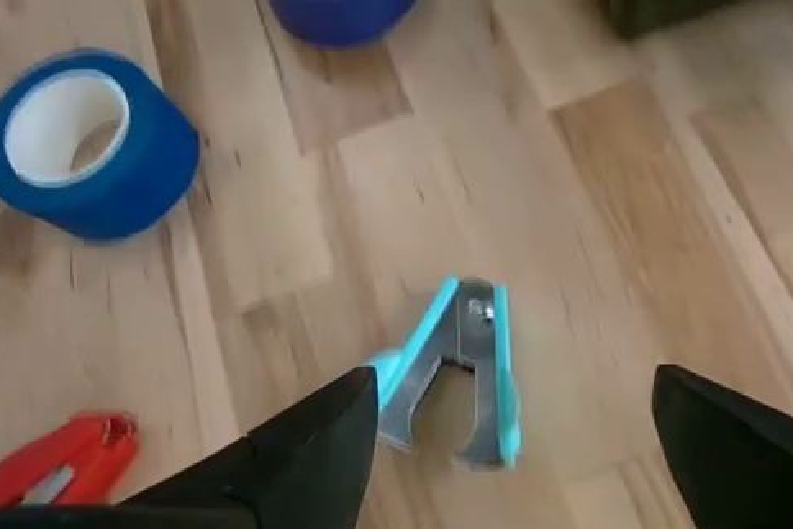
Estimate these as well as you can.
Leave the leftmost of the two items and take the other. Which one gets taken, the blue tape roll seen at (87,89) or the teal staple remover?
the teal staple remover
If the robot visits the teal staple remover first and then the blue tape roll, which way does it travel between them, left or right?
left
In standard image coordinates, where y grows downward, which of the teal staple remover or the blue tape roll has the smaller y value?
the blue tape roll
